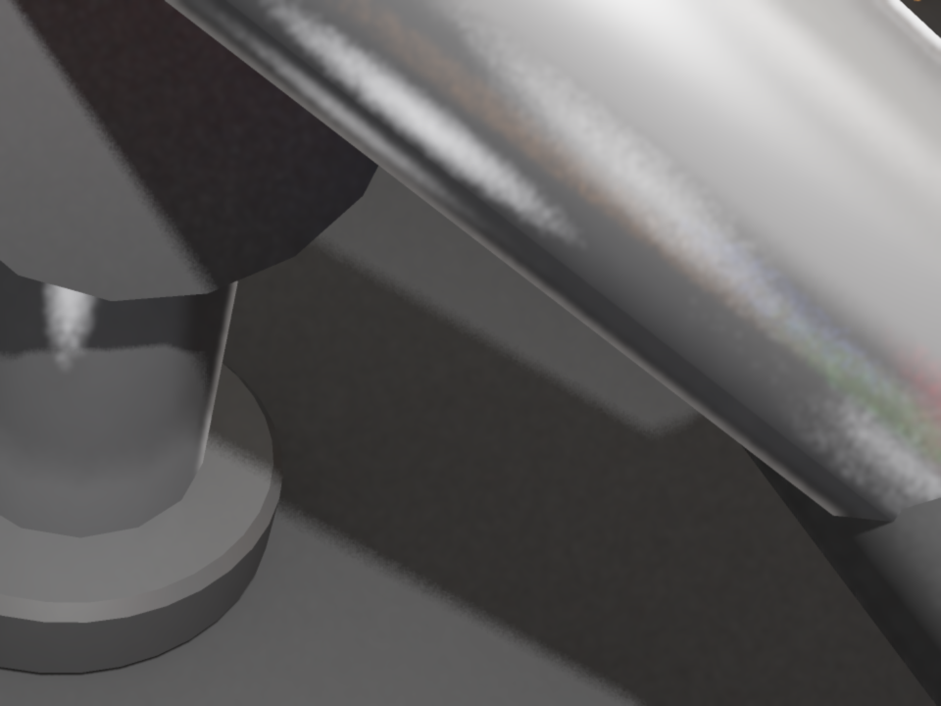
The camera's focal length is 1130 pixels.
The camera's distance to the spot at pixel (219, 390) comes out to 0.404 metres.
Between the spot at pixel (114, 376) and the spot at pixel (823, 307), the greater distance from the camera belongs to the spot at pixel (114, 376).
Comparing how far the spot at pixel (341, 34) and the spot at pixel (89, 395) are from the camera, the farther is the spot at pixel (89, 395).
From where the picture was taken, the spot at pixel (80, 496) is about 0.331 metres away.
